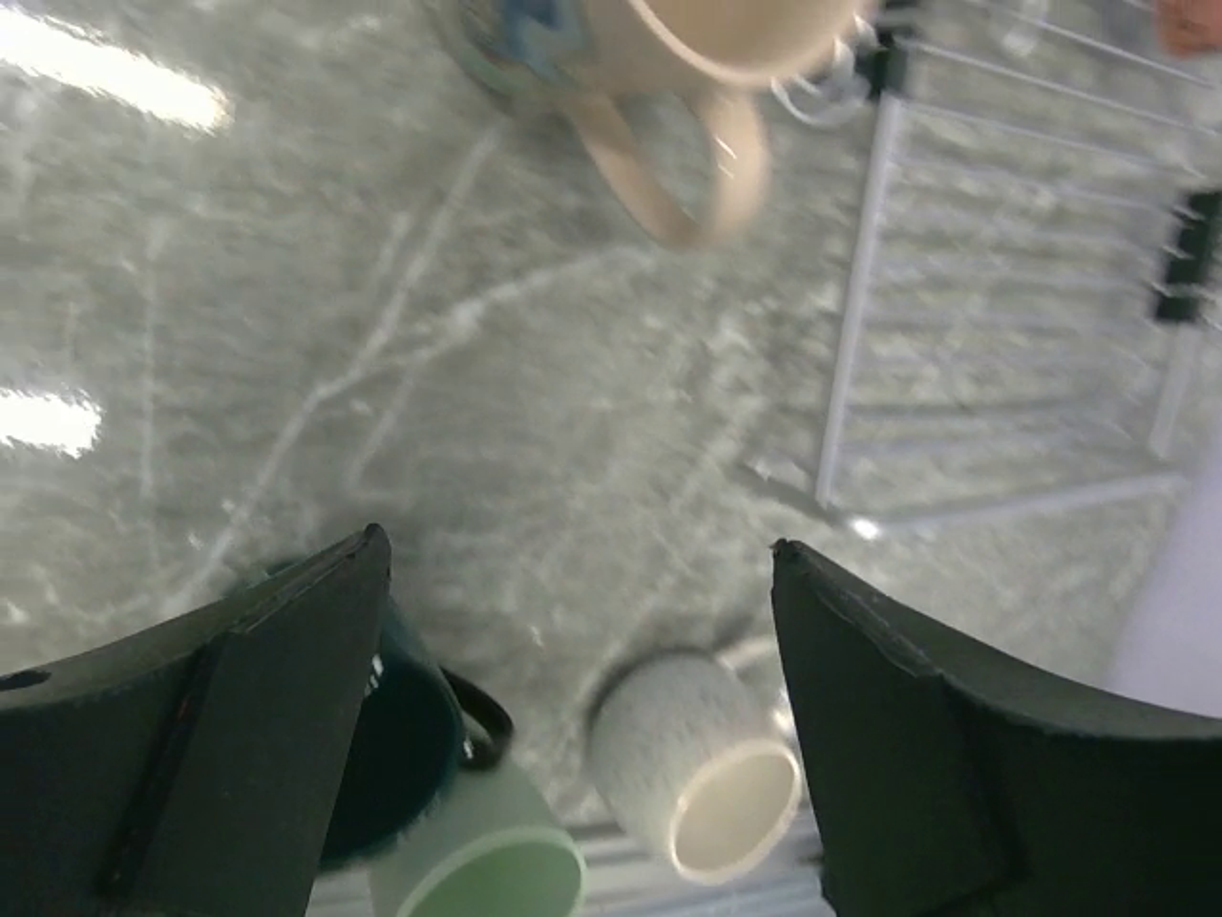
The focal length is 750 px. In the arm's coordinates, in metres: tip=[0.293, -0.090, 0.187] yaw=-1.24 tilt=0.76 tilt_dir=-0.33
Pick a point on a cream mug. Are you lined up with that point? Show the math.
Cream mug: pixel (650, 39)
Going straight down, the gripper lands at: (371, 388)
Gap right in the image ≈ 0.041 m
Gap up in the image ≈ 0.104 m
Image right, in the arm's axes = (cos(yaw), sin(yaw)) = (cos(-1.24), sin(-1.24)) = (0.325, -0.946)
Image up, in the arm's axes = (-sin(yaw), cos(yaw)) = (0.946, 0.325)
Move = gap right · image right + gap up · image up = 0.041 · (0.325, -0.946) + 0.104 · (0.946, 0.325) = (0.112, -0.005) m
Target = tip + move = (0.293, -0.090) + (0.112, -0.005) = (0.405, -0.095) m
Length of the move = √(0.112² + (-0.005)²) = 0.112 m
Lined up (within 0.02 m)? 0.112 ≥ 0.02, so no
